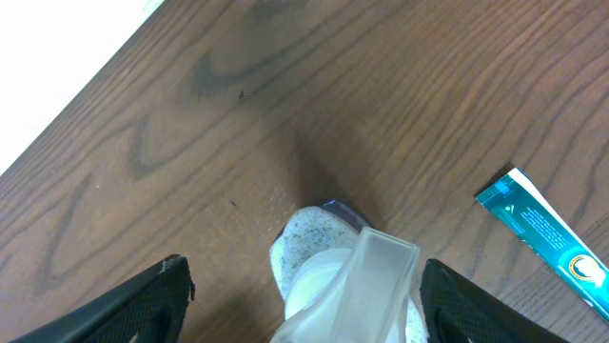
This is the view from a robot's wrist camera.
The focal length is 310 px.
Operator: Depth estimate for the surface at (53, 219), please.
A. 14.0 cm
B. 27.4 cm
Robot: B. 27.4 cm
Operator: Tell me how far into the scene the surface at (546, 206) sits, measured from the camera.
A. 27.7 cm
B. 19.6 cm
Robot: B. 19.6 cm
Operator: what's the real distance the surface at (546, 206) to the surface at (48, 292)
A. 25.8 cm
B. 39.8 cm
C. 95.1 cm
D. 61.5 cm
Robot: B. 39.8 cm
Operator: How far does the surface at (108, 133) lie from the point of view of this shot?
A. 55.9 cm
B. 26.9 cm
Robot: B. 26.9 cm
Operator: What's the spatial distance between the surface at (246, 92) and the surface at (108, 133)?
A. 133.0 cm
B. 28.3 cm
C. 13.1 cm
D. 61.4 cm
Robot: C. 13.1 cm
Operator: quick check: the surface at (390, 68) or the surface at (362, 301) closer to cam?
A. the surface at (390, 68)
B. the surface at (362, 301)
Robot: B. the surface at (362, 301)
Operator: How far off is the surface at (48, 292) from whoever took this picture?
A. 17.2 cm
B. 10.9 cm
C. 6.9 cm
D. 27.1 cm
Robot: D. 27.1 cm
